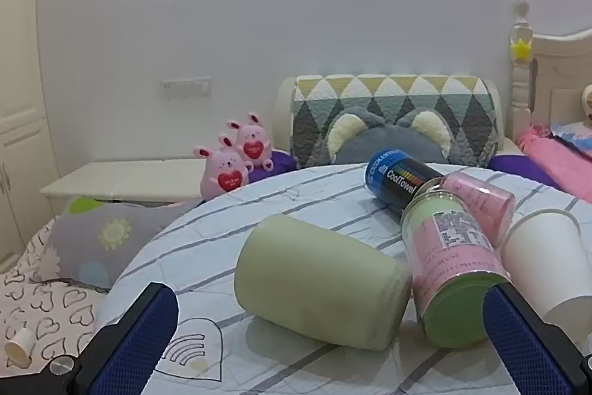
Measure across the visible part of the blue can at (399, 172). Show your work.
Physical span ≈ 6.4 cm
Endpoints: (374, 196), (414, 159)
Span in the image = √((414 - 374)² + (196 - 159)²) = 54 px
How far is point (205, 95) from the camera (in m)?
1.398
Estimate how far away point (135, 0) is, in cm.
128.0
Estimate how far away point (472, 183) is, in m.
0.342
